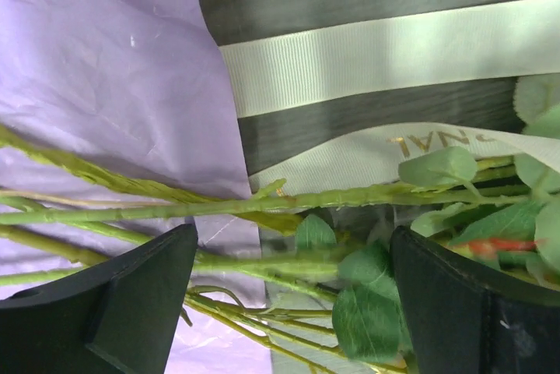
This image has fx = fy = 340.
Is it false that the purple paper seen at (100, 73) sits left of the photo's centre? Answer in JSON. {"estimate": "no"}
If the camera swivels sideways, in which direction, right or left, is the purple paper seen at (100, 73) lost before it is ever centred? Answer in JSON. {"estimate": "right"}
